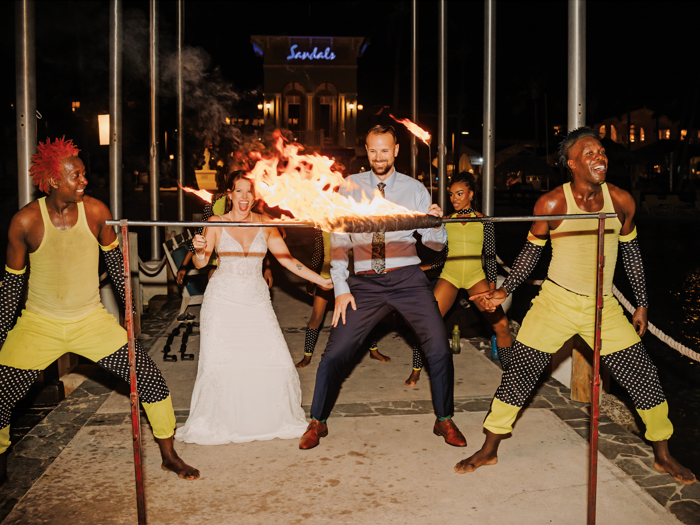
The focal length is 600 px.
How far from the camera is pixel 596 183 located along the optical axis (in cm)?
394

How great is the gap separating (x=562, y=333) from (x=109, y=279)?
6155 millimetres

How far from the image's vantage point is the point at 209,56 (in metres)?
30.5

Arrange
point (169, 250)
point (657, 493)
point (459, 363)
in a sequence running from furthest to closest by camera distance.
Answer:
point (169, 250) → point (459, 363) → point (657, 493)

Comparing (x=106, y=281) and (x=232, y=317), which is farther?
(x=106, y=281)

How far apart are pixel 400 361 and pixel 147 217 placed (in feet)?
73.7

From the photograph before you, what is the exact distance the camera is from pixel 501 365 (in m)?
6.63

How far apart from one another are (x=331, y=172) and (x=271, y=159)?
1.01 meters

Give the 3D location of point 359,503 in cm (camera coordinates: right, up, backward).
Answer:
(6, -150, -372)

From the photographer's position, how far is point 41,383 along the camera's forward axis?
5.67m

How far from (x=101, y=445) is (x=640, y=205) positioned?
107ft

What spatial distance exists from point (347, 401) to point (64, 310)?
267cm

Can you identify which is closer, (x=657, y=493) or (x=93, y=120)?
(x=657, y=493)

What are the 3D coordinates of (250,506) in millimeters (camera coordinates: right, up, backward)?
(-612, -1502, -3683)

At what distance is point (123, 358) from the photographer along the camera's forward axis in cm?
402

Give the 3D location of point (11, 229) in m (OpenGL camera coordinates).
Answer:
(-2.17, 0.21, -3.86)

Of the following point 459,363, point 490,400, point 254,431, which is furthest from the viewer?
point 459,363

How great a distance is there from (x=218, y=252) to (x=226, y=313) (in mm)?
510

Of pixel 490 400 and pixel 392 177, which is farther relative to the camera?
pixel 490 400

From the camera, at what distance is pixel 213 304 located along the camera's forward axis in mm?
4845

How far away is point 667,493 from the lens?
3.84 m

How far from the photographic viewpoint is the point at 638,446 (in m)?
4.52

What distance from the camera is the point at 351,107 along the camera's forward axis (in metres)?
36.2
